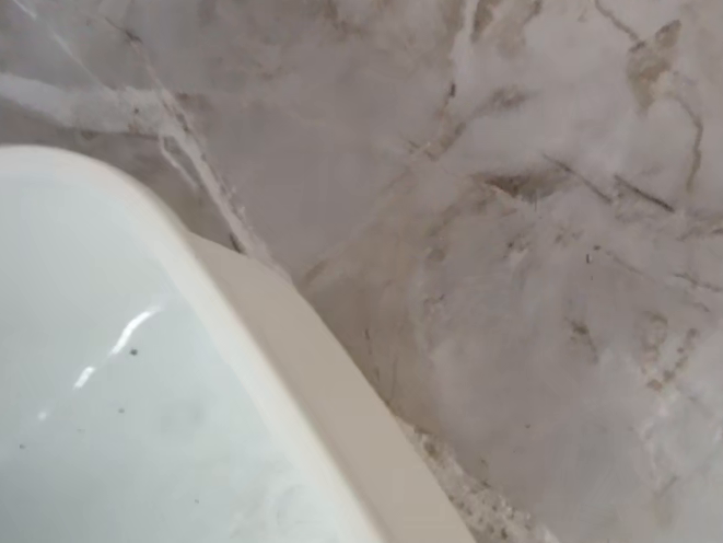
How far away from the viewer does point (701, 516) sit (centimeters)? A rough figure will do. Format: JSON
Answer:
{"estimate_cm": 16}
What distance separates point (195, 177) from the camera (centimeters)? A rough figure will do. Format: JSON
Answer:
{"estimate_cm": 23}
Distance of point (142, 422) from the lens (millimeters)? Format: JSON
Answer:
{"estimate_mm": 221}
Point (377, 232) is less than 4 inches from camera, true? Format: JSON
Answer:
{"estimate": false}
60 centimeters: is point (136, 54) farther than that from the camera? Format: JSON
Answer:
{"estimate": false}
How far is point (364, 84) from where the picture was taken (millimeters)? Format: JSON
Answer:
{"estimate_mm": 211}
